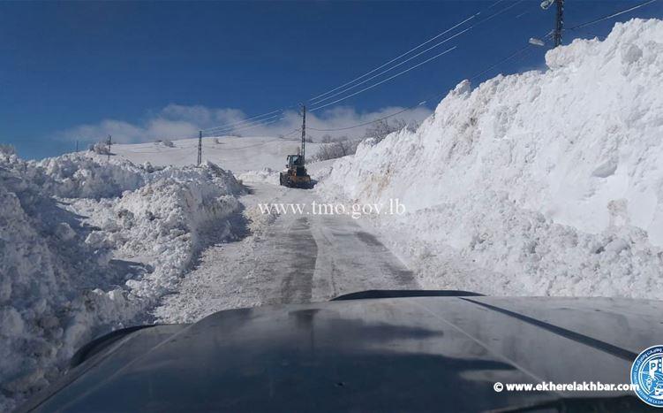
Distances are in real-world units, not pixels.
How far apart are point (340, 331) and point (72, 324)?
13.2 feet

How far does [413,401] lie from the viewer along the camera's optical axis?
5.80 feet

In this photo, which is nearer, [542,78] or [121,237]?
[121,237]

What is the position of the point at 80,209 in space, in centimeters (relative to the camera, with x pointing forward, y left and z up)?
(1595, 814, -9)

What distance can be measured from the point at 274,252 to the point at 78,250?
15.2 feet

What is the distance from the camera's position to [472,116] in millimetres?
18422

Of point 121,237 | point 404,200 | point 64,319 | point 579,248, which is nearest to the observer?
point 64,319

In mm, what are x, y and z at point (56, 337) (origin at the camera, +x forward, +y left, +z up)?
(5250, 2944, -1396)

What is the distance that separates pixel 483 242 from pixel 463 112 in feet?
31.2

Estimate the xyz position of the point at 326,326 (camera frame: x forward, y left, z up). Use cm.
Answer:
(301, 3, -74)

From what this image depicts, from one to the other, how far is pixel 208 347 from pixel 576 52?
14796mm

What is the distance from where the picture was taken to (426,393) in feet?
5.98

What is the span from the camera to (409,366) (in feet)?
7.05

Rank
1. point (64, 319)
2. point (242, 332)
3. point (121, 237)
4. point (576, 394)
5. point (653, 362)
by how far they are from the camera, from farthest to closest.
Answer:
point (121, 237) → point (64, 319) → point (242, 332) → point (653, 362) → point (576, 394)

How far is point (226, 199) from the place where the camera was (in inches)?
804

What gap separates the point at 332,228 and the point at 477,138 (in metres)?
6.00

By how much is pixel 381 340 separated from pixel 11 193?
7.80 m

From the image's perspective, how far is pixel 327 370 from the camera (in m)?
2.10

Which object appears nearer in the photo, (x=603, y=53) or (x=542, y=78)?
(x=603, y=53)

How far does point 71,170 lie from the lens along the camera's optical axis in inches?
766

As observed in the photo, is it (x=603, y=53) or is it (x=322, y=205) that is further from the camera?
(x=322, y=205)

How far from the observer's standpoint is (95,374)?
2230 millimetres

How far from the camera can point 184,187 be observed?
618 inches
